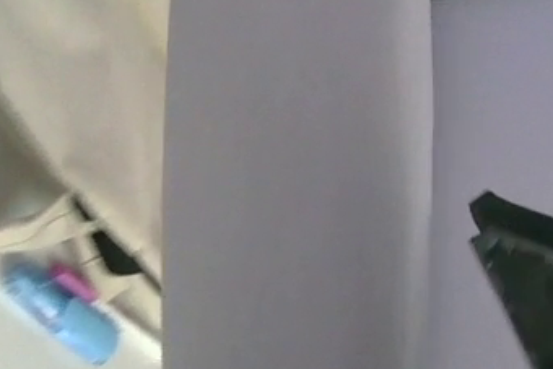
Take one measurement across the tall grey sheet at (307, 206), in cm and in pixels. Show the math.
Physical span ≈ 2.6 cm
Opposite edges: (165, 206), (430, 206)
Apparent span = 430 − 165 = 265 px
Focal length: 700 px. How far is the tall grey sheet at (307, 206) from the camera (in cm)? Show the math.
Depth = focal length × physical span / apparent span = 700 × 2.6 / 265 = 6.9 cm
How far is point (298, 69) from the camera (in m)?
0.064
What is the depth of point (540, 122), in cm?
92.0
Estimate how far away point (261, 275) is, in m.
0.063
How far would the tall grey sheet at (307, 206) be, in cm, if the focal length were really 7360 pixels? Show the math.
Depth = focal length × physical span / apparent span = 7360 × 2.6 / 265 = 72.2 cm
